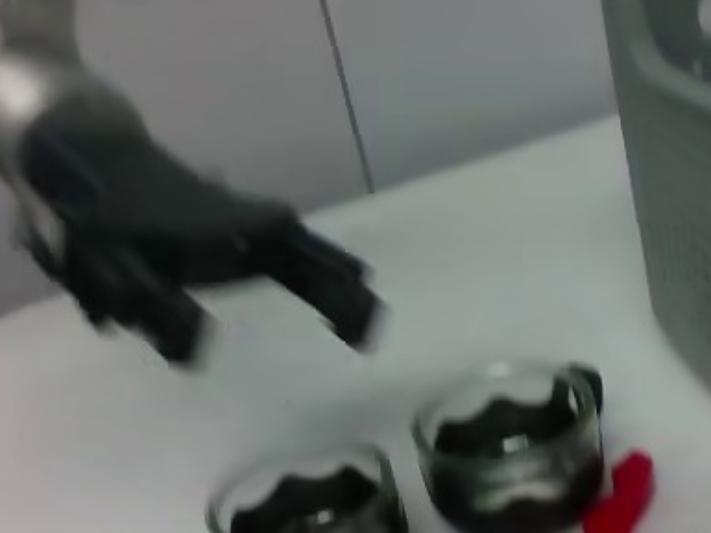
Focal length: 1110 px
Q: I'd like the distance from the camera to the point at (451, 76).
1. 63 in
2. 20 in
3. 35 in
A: 3
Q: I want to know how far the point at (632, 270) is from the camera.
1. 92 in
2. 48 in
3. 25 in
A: 3
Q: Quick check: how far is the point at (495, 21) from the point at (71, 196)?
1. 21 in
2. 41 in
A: 1
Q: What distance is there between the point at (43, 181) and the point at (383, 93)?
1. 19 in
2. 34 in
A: 1
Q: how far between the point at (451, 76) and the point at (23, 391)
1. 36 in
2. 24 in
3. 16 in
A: 3
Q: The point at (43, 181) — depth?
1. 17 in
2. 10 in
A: 1
